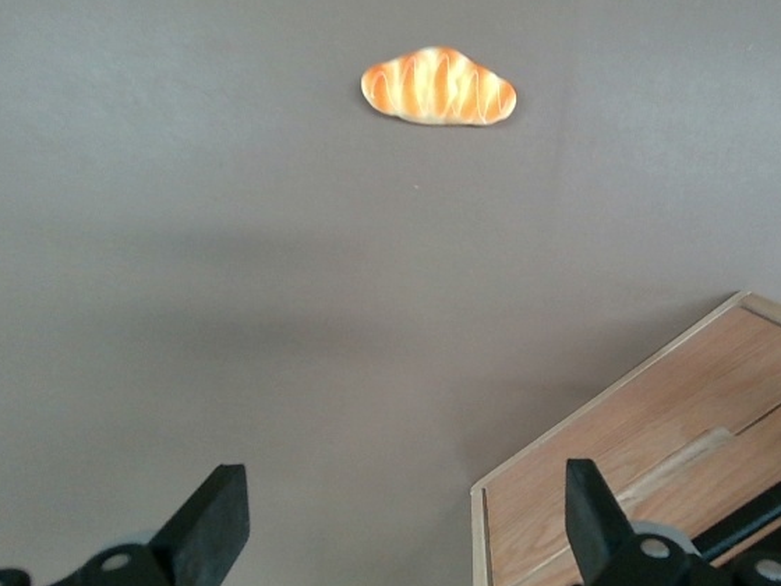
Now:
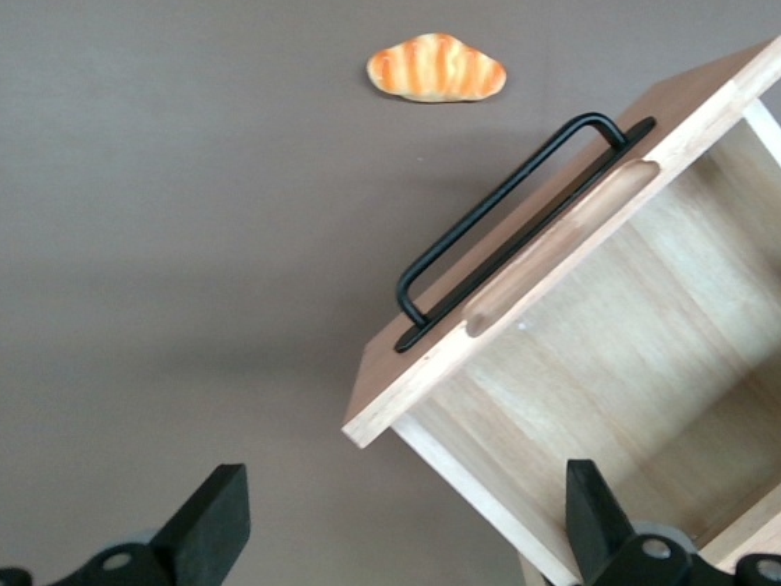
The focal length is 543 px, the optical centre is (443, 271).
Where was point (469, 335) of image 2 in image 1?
moved
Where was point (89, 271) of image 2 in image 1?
[60, 285]
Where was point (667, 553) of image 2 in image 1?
on the gripper
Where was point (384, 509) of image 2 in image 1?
[356, 563]
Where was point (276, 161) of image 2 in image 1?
[259, 180]
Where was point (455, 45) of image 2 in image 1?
[459, 62]
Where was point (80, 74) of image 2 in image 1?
[57, 77]
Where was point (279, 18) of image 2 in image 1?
[269, 25]
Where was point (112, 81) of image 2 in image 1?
[90, 86]
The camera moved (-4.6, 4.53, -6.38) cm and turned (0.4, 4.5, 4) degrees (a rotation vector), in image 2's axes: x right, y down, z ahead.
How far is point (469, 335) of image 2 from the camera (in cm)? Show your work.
Match in image 1: it moved, so can't triangulate
Depth ≈ 26.9 cm
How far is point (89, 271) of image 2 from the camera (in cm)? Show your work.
Match in image 1: (60, 285)
Lens distortion: small
Without the rotation = (60, 285) rotated by (-0.4, -4.5, -4) degrees = (-6, 320)
Shift in x = -6 - 89 = -95 px
Pixels from centre = -6 - 443 = -449 px
Depth = (focal length * move right - pixels from centre * move ahead) / shift = (543 * (-4.6) - (-449) * (-6.38)) / (-95) = (-2497.8 - 2864.62) / (-95) = -5362.42 / (-95) = 56.4 cm
